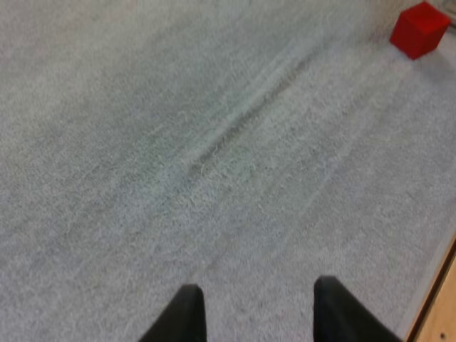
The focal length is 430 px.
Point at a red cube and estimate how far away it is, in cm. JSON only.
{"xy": [420, 29], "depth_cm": 43.4}
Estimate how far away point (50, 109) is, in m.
0.397
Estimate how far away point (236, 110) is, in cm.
40.6
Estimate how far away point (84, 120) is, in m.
0.392
